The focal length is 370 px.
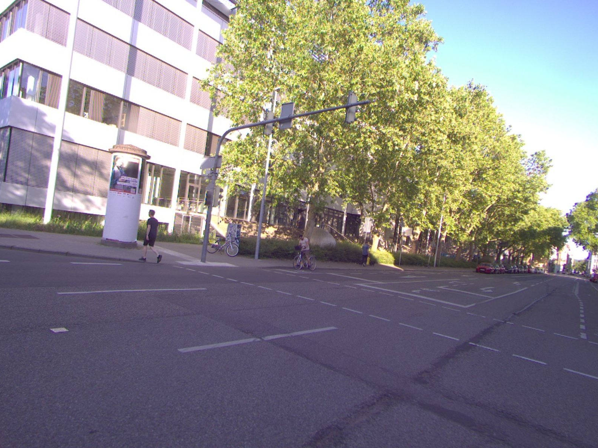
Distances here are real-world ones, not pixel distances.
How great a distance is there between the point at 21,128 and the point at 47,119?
59.1 inches

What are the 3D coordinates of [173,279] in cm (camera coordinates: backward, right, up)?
(-945, -323, -139)

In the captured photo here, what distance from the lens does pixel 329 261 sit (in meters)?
24.7

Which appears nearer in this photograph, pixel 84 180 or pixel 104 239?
pixel 104 239

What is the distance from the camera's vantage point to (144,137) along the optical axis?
89.4 feet

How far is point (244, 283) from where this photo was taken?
10373mm

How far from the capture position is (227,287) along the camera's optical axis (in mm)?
9206

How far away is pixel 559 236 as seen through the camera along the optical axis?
76031mm

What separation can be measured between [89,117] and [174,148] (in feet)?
21.2

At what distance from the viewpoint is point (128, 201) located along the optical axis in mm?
15385

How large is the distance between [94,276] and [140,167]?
8481mm

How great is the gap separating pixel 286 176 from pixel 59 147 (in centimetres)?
1292

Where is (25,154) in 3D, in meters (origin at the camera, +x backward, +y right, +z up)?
(-21.67, -16.16, 3.95)

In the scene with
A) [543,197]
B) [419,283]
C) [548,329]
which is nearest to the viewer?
[548,329]

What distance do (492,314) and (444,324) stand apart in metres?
3.64

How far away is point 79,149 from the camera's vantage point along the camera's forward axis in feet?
78.6

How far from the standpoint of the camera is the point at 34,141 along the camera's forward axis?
21992 mm

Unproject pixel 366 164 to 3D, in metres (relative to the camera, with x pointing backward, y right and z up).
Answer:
(-25.91, 4.71, 3.99)

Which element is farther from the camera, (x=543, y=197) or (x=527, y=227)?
(x=527, y=227)

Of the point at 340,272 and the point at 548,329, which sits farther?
the point at 340,272

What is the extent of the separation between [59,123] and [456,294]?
69.5ft

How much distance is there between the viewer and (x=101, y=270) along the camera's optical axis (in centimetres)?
933

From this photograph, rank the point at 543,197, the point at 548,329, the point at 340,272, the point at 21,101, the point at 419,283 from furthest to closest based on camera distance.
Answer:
the point at 543,197, the point at 21,101, the point at 340,272, the point at 419,283, the point at 548,329
